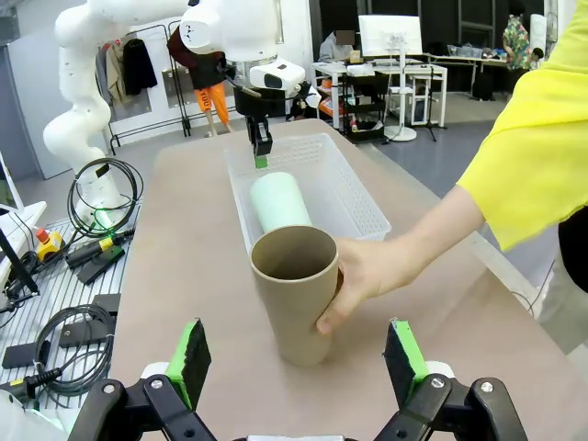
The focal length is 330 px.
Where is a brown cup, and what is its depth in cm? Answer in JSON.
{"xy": [295, 259], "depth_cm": 35.9}
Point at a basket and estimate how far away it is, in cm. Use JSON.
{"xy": [342, 209], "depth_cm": 64.2}
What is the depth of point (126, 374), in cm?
38.4
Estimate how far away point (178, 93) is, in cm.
371.7
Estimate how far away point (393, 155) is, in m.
2.771
